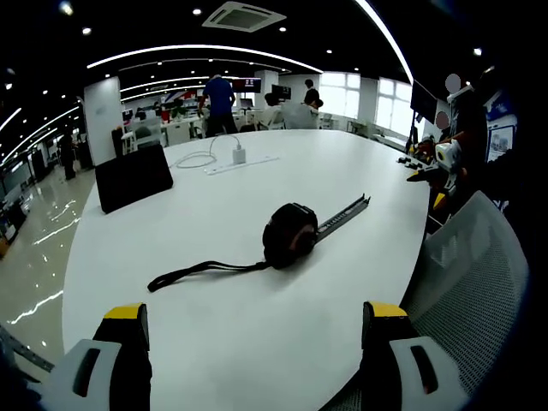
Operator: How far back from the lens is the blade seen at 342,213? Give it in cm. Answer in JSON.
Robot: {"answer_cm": 37.2}
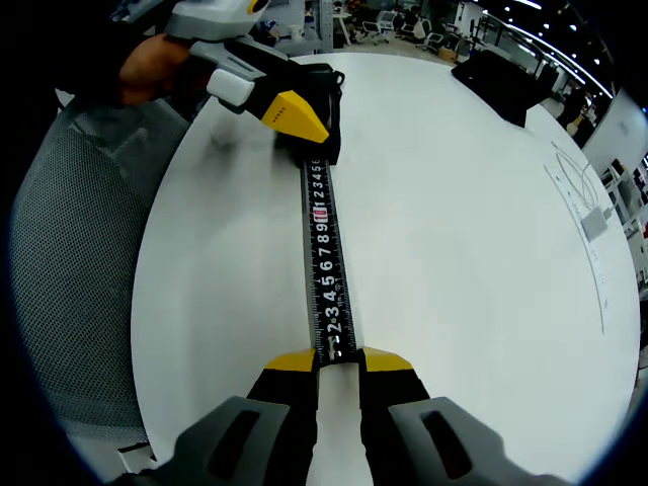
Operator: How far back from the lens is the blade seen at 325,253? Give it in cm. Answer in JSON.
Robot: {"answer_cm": 14.1}
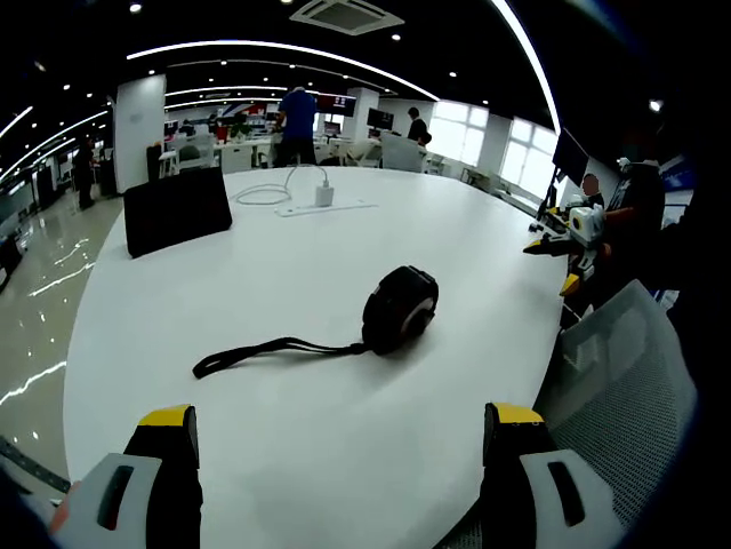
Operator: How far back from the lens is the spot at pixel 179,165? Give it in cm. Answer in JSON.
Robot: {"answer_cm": 204.5}
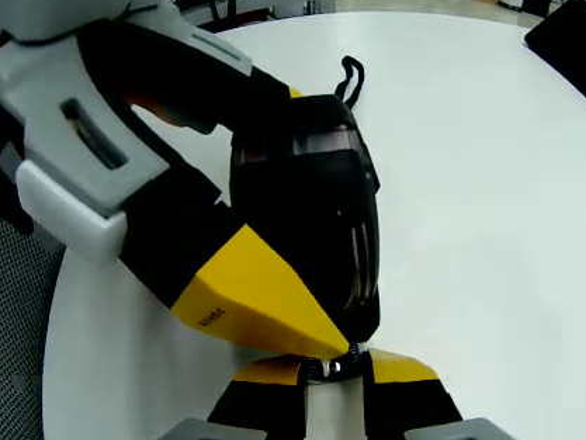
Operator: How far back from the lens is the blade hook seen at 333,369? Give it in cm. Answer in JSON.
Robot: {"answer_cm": 11.2}
